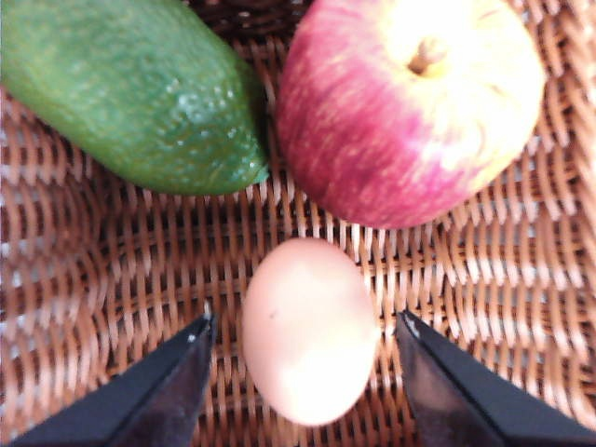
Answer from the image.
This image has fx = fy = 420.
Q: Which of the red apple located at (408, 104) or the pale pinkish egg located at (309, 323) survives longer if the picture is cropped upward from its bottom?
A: The red apple
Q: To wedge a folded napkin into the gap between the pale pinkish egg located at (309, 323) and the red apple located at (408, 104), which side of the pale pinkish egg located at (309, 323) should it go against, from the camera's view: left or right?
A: Right
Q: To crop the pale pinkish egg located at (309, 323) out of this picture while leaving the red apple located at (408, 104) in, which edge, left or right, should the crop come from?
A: Left
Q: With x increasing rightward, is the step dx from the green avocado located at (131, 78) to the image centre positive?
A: Yes
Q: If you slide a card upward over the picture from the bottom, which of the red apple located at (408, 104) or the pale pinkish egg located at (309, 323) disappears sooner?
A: The pale pinkish egg
